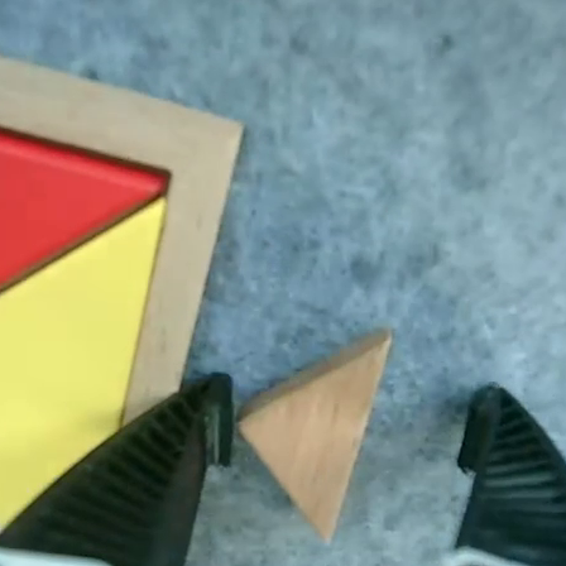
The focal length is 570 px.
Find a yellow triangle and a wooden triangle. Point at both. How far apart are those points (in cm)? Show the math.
Yellow triangle: pixel (12, 393), depth ~ 10.7 cm
Wooden triangle: pixel (303, 426), depth ~ 10.9 cm
Gap in the image plane ~ 5.5 cm
Depth gap = 10.9 - 10.7 = 0.2 cm
Distance = sqrt(gap in the image plane**2 + depth gap**2) = sqrt(5.5**2 + 0.2**2) = 5.5 cm
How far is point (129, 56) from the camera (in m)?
0.095
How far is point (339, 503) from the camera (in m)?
0.114
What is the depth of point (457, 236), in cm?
10.5
